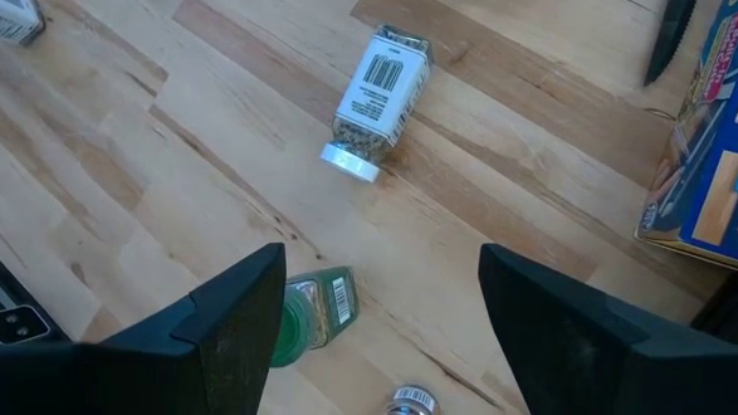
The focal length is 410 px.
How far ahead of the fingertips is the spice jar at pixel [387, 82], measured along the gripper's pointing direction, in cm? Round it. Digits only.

20

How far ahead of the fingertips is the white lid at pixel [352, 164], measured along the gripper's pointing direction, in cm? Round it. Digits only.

18

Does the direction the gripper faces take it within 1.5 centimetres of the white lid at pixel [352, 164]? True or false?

False

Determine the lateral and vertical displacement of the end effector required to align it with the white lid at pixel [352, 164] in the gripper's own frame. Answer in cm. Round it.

1 to the left, 3 down

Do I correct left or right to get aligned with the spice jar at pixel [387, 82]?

right

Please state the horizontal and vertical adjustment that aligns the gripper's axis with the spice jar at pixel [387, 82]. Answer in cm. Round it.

2 to the right, 3 up

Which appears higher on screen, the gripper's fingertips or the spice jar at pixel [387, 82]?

The spice jar at pixel [387, 82]

